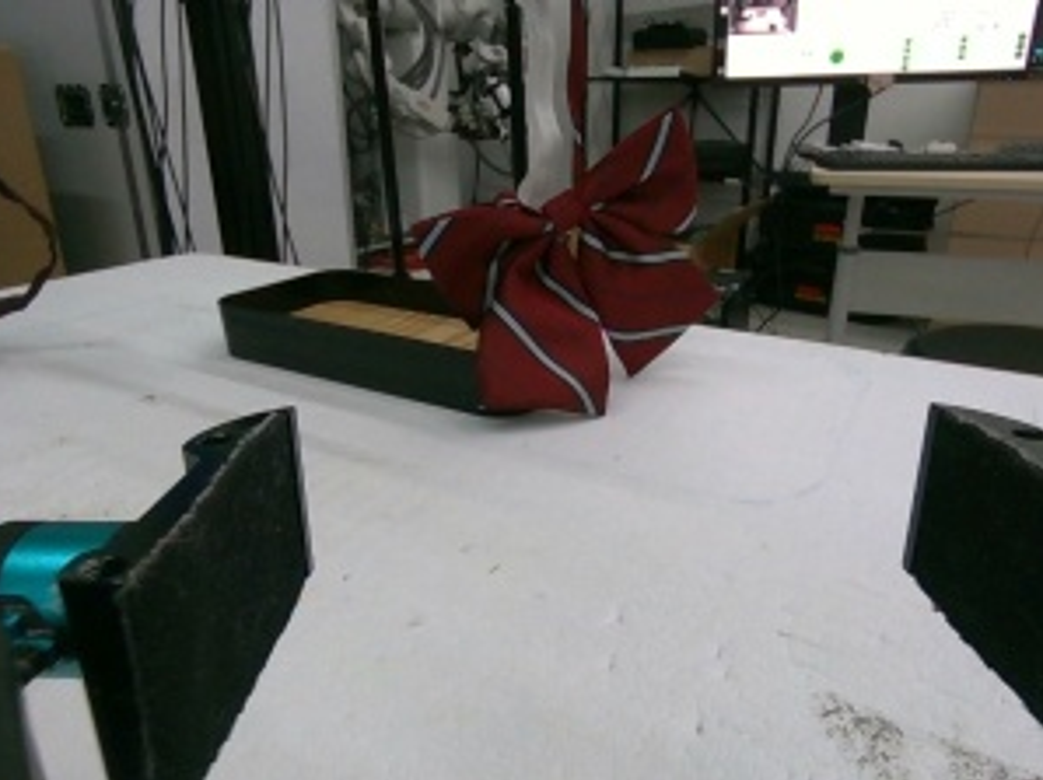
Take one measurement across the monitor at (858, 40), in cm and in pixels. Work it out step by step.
Real size ≈ 56.3 cm
Edge pixels: (726, 40), (1027, 40)
Apparent size = 1027 - 726 = 301 px
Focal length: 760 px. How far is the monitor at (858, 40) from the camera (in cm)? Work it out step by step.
Depth = focal length × real size / apparent size = 760 × 56.3 / 301 = 142.2 cm
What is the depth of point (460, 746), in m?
0.170
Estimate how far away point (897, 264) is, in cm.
171.6
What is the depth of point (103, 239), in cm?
221.5
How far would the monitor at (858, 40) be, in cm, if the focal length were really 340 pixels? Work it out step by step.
Depth = focal length × real size / apparent size = 340 × 56.3 / 301 = 63.6 cm
